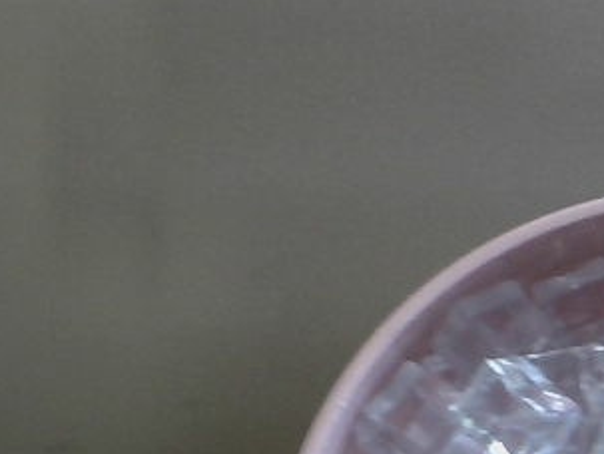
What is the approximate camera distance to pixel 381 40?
12.59 inches

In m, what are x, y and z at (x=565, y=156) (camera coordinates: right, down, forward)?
(0.089, -0.024, 0.315)

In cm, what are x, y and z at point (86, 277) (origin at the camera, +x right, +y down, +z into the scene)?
(-7.6, 1.8, 32.4)

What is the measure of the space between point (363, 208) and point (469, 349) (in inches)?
2.90

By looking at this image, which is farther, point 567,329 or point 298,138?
point 298,138

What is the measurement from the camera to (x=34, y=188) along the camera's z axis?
32.6cm

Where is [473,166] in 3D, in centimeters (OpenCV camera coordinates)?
(5.9, -2.1, 31.7)

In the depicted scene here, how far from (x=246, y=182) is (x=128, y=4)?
0.251 ft

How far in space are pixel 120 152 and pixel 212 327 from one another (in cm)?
7.0

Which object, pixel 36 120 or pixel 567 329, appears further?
pixel 36 120

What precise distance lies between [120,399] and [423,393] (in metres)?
0.114

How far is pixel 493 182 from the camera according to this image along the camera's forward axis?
316 millimetres

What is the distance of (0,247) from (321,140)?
0.394ft

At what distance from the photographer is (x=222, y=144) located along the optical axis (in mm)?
322

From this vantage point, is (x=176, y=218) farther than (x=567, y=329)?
Yes

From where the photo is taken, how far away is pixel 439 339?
26.8 centimetres

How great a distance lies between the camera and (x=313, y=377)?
318mm

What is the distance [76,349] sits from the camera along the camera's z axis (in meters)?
0.323

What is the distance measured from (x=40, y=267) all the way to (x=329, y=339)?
105mm

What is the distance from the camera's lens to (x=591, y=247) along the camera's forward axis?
25.3cm

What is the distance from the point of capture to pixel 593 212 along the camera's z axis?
0.216m
